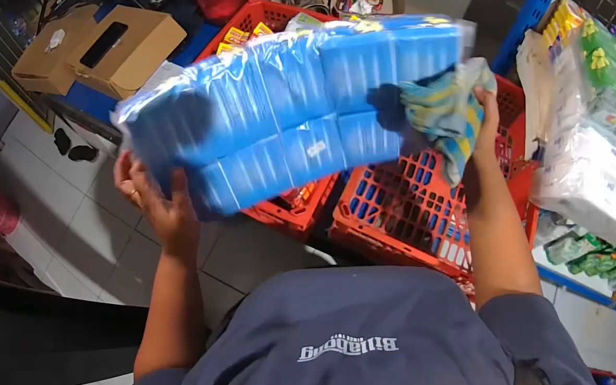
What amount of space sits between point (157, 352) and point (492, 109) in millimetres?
504

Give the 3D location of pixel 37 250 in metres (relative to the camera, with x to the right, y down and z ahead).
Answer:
(-1.377, 0.333, 1.186)

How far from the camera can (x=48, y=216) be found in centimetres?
126.7

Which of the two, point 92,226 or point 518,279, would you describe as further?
point 92,226

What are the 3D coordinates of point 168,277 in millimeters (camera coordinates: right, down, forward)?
(-164, 105, 347)

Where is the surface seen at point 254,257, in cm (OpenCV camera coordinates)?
(-21.1, 26.4, 126.1)

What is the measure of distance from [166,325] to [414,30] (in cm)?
44.5

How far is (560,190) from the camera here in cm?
34.2

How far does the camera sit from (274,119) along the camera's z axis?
36.8cm

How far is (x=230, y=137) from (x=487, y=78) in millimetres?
327

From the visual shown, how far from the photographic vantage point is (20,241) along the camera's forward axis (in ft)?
3.82

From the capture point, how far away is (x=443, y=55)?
0.31 m

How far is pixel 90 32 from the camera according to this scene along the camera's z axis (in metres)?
0.68

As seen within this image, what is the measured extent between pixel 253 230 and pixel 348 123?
0.92 metres

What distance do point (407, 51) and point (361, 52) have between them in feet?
0.17

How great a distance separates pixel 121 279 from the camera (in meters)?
1.24

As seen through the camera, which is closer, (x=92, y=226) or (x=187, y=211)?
(x=187, y=211)

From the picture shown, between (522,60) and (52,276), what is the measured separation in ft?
6.57

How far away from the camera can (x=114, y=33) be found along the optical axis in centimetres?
68.2

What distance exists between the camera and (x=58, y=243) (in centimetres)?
122.9
